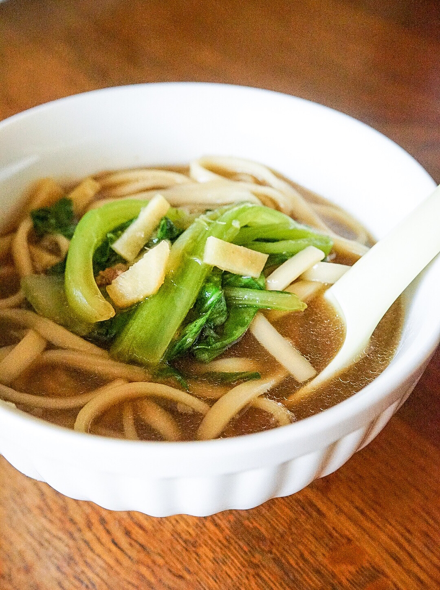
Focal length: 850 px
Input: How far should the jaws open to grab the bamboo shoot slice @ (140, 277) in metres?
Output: 0.011
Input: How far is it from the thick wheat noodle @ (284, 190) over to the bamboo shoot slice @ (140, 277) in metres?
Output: 0.086
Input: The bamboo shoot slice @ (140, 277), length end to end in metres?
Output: 0.024
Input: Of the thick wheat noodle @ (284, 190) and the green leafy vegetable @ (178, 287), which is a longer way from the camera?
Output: thick wheat noodle
